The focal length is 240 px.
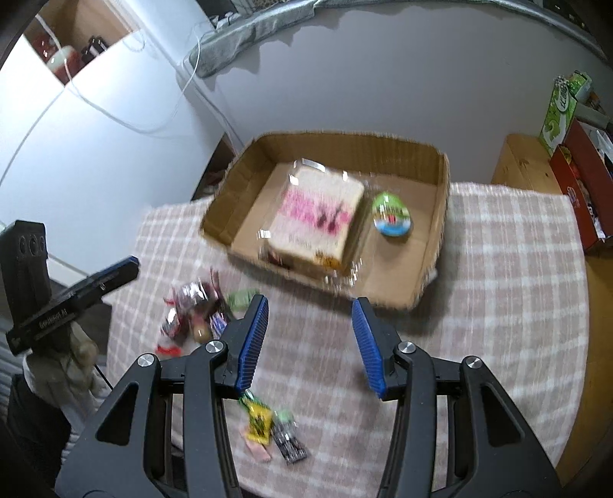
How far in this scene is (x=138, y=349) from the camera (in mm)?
304

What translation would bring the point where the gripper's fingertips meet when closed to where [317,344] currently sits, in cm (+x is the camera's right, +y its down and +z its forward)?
(0.9, 6.8, 9.7)

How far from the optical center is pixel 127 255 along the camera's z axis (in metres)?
0.437

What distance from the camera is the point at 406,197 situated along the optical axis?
251 millimetres

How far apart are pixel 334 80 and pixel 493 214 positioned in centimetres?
52.3

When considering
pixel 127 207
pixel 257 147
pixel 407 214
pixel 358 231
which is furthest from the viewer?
pixel 127 207

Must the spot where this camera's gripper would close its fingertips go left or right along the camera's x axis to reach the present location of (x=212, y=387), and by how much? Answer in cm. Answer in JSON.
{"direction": "left", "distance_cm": 3.0}

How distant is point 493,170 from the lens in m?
0.633

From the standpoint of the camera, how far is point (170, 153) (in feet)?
1.804

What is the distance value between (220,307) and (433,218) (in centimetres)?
26.6

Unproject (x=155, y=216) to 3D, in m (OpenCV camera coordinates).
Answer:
(-0.334, -0.057, 0.440)

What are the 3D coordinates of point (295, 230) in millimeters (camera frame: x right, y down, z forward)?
(-12, -12, 232)

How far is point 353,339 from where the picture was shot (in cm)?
21.5

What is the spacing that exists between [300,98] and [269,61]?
0.147 meters

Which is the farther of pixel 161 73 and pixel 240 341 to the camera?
pixel 161 73

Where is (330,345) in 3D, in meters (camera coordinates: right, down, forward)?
(0.022, 0.104, 0.221)

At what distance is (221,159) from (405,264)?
821 mm

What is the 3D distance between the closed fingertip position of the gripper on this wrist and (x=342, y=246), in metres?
0.106

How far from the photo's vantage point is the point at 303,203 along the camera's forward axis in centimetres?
23.9

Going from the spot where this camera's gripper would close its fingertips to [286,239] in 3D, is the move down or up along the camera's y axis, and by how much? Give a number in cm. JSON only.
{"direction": "up", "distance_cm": 3.9}

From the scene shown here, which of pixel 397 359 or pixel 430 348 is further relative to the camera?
pixel 430 348

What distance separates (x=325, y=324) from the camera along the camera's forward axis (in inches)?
9.15

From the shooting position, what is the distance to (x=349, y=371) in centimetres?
20.3

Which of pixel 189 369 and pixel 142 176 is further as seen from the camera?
pixel 142 176

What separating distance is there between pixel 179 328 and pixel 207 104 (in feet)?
2.272

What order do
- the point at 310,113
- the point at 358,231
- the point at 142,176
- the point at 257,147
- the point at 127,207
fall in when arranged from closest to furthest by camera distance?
the point at 358,231 < the point at 257,147 < the point at 127,207 < the point at 142,176 < the point at 310,113
